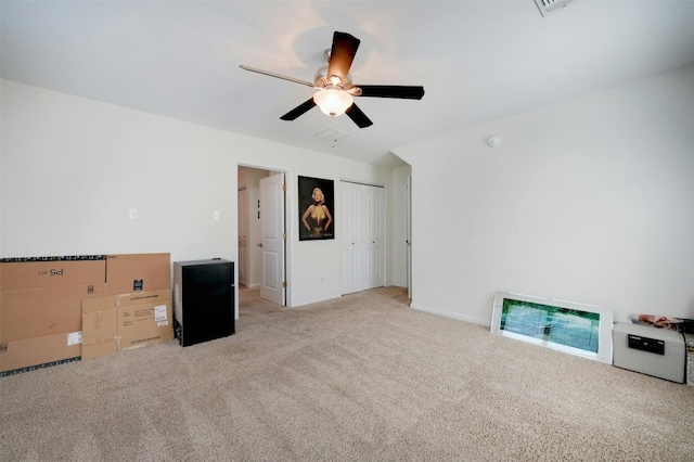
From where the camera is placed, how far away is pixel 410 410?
1.77m

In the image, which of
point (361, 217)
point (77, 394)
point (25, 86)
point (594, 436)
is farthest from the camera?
point (361, 217)

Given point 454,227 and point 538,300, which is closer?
point 538,300

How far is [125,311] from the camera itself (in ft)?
8.91

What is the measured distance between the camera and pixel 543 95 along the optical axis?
8.82 feet

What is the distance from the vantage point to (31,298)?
2355 mm

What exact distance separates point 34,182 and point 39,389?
182cm

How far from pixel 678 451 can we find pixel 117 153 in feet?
16.4

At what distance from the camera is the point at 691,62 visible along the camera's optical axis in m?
2.18

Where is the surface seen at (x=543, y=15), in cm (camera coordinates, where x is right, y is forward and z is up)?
(125, 166, 137)

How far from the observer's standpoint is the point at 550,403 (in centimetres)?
185

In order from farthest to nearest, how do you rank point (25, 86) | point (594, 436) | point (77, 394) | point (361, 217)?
point (361, 217), point (25, 86), point (77, 394), point (594, 436)

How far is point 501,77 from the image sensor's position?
2.33 metres

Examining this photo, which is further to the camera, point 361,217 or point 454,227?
point 361,217

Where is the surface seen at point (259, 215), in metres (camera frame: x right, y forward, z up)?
(-1.76, 5.25, 0.32)

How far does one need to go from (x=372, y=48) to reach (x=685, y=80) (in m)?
2.76

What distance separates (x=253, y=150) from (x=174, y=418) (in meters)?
3.20

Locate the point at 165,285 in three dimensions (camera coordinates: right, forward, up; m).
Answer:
(-2.10, 3.01, -0.63)

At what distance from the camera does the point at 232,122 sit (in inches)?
128

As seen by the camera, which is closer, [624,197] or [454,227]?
[624,197]

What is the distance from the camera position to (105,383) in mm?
2094

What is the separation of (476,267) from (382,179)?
279cm

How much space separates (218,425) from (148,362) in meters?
1.30
